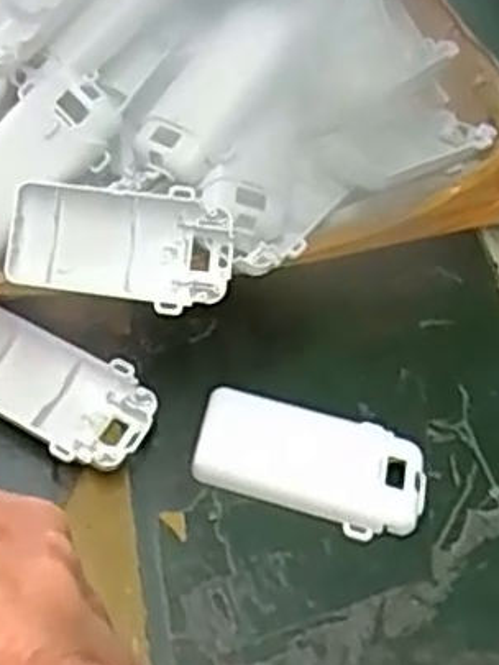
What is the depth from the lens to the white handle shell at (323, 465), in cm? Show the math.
Edge pixels: (197, 436), (425, 500)
Real span parallel to the image plane ≈ 10.1 cm
Span in the image = √((425 − 197)² + (500 − 436)²) = 237 px
Focal length ≈ 960 px
Distance = focal length × real span ÷ span in the image = 960 × 10.1 ÷ 237 = 40.9 cm
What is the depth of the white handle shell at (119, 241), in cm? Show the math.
Edge pixels: (12, 219), (233, 263)
Real span parallel to the image plane ≈ 9.8 cm
Span in the image = √((233 − 12)² + (263 − 219)²) = 225 px
Distance = focal length × real span ÷ span in the image = 960 × 9.8 ÷ 225 = 41.8 cm
